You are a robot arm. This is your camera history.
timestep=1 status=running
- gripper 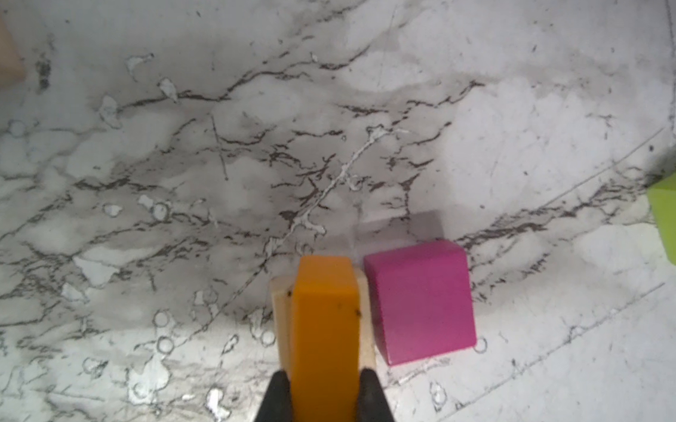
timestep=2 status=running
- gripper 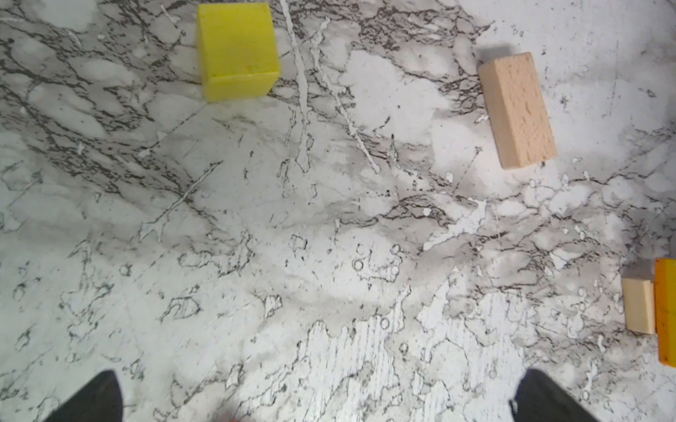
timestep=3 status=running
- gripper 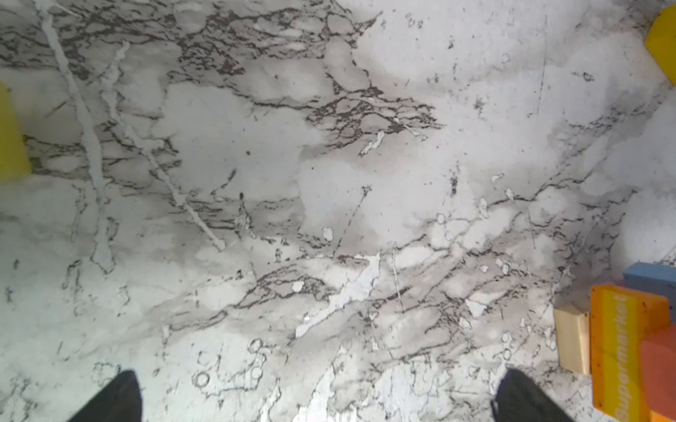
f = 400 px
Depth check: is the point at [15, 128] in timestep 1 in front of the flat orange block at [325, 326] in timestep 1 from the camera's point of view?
no

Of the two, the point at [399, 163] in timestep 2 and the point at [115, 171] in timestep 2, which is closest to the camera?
the point at [115, 171] in timestep 2

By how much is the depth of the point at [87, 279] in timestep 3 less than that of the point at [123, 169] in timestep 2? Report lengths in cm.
2.8 centimeters

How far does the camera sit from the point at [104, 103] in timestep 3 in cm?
around 13.5 centimeters

